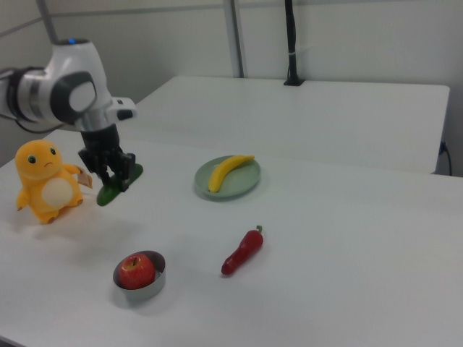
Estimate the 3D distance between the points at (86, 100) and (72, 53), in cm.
8.7
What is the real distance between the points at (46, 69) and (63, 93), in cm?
6.5
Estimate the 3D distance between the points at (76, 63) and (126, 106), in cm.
14.3
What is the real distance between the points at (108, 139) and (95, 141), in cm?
2.7
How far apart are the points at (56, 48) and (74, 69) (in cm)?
5.2
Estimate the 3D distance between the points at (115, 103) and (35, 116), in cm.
17.3
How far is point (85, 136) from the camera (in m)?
0.927
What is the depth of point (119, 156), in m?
0.966
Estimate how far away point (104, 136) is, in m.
0.926
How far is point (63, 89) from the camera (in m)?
0.772
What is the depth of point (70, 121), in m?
0.812
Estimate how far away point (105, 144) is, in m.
0.936
